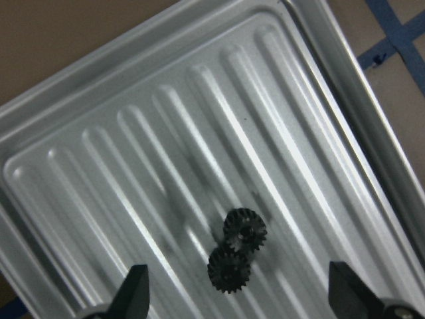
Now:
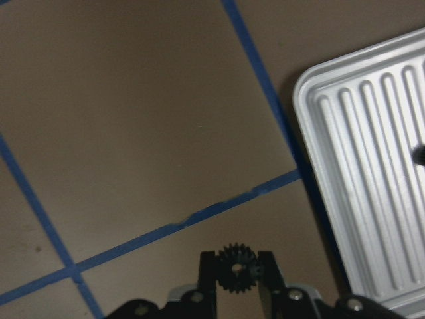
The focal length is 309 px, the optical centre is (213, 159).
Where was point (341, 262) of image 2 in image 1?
out of view
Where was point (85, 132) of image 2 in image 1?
out of view
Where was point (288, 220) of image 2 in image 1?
out of view
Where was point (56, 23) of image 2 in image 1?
out of view
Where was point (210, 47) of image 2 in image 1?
out of view
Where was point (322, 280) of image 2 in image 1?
out of view
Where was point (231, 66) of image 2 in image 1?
out of view
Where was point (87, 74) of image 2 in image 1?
out of view
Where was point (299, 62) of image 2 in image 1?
out of view
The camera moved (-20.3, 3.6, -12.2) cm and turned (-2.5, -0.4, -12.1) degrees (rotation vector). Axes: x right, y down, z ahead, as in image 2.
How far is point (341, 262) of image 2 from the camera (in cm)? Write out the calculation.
Same point in image 1: out of view, so can't triangulate
Estimated depth ~ 30.6 cm
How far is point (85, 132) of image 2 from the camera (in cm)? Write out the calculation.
Same point in image 1: out of view, so can't triangulate
Estimated depth ~ 28.0 cm
